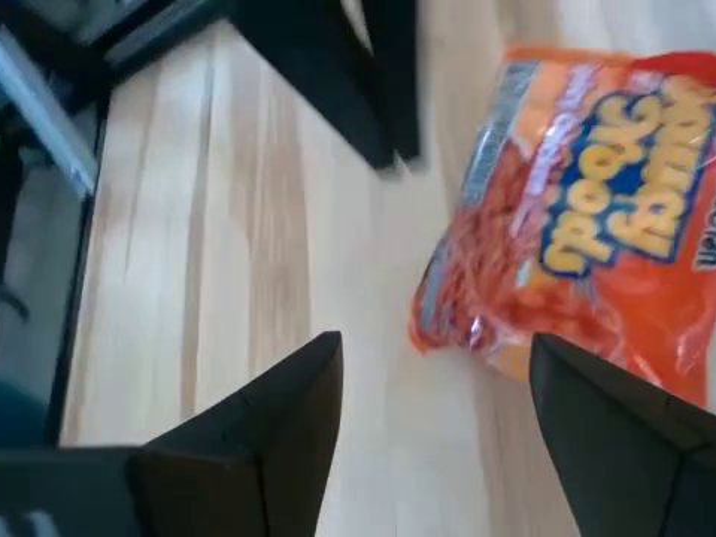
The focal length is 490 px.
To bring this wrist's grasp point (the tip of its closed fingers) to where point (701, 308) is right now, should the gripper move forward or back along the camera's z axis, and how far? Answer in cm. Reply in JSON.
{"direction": "forward", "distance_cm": 3.3}

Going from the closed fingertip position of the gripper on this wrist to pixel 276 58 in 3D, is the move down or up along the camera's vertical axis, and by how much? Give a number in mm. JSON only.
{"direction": "up", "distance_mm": 50}

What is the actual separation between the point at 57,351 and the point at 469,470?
1.145 ft

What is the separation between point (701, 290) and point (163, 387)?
303mm

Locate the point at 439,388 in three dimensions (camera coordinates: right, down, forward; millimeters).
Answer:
(38, 55, 217)

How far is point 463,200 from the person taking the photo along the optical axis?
20.0cm

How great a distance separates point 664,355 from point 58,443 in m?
0.396

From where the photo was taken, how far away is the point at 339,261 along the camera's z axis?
0.888 ft

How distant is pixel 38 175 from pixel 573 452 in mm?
2622

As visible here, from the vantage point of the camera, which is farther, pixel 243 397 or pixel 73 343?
pixel 73 343

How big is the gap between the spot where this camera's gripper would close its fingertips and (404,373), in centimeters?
12.5

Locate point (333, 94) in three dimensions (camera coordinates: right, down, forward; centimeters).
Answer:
(-0.4, -2.7, 7.6)

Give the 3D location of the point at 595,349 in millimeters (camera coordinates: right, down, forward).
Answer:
(79, 27, 152)

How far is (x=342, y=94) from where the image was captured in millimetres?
76

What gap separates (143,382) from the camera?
0.332 m

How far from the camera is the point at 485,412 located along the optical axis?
202mm

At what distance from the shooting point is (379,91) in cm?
7.7

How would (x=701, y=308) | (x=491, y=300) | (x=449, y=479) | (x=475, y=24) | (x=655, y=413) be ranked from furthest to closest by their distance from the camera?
(x=475, y=24) → (x=449, y=479) → (x=491, y=300) → (x=701, y=308) → (x=655, y=413)

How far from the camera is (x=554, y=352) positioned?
0.295ft

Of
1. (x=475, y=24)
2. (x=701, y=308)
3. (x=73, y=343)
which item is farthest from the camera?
(x=73, y=343)

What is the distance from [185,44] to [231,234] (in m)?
0.216

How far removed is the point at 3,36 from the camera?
398 mm

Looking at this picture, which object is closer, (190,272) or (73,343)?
(190,272)

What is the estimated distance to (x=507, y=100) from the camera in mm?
202

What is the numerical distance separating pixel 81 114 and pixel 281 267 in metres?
0.320

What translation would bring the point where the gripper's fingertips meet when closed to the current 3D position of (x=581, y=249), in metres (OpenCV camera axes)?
(0.060, -0.026, 0.056)
